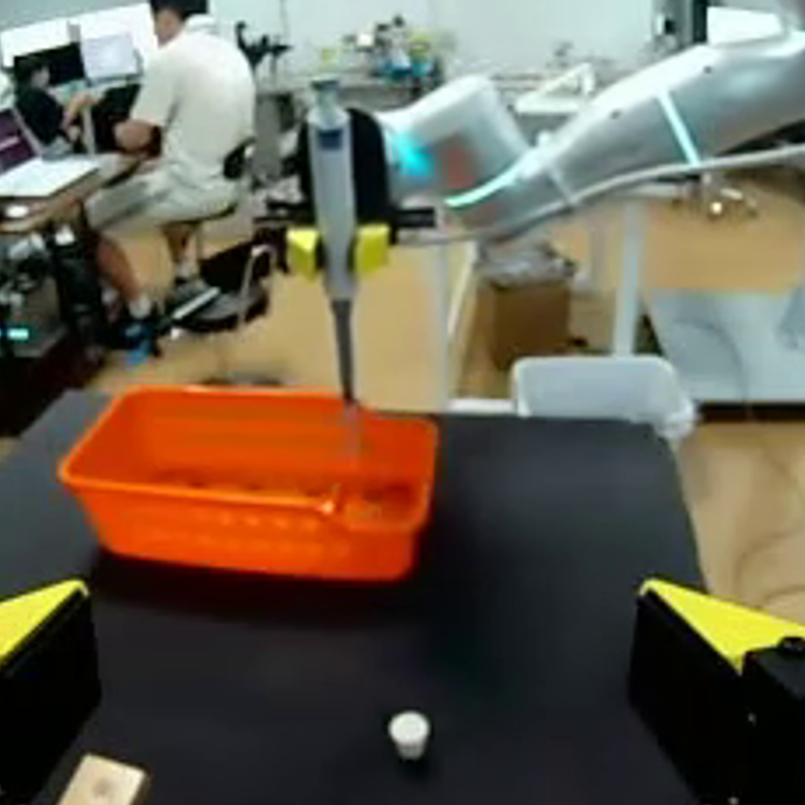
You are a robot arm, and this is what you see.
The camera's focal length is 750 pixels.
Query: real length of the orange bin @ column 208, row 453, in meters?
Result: Roughly 0.318 m.
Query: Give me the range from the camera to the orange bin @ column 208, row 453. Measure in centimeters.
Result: Roughly 68.7 cm.
